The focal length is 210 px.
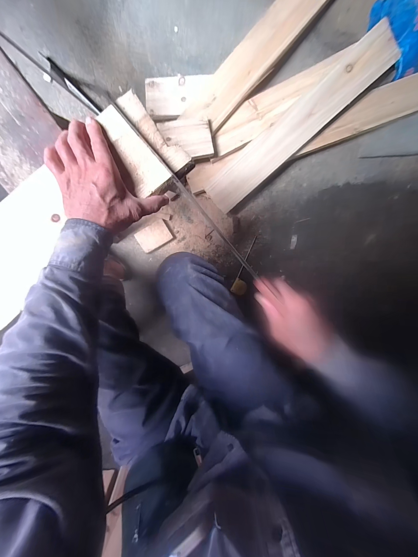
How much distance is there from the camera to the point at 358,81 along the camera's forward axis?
0.69m

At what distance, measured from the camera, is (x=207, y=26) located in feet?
2.41

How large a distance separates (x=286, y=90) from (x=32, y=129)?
76.6cm

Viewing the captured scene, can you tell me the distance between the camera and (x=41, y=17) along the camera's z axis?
0.74 meters

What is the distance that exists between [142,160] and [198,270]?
7.48 inches

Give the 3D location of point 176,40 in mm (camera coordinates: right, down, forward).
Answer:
(-113, -817, 734)

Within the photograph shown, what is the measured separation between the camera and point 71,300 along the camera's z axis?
0.817 ft

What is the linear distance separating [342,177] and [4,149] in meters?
0.97

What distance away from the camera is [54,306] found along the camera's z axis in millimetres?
240

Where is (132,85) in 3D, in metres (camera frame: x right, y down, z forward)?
(-0.269, -0.683, 0.756)

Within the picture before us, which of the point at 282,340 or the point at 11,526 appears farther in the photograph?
the point at 282,340

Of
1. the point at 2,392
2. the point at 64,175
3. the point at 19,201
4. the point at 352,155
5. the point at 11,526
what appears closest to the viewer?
the point at 11,526

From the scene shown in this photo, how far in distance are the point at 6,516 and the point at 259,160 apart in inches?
34.80

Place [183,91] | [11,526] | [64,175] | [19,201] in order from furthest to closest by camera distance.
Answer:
[183,91]
[19,201]
[64,175]
[11,526]

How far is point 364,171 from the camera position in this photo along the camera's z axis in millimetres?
820

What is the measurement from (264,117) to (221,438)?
0.90m

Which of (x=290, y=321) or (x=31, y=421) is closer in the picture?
(x=31, y=421)

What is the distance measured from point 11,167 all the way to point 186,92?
649 mm

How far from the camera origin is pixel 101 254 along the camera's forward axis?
0.931 ft

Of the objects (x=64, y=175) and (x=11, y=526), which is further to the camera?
(x=64, y=175)

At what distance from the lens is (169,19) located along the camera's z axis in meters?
0.72

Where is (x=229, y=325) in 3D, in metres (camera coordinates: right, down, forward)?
(0.036, 0.084, 0.379)

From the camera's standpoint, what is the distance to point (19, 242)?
0.35 meters
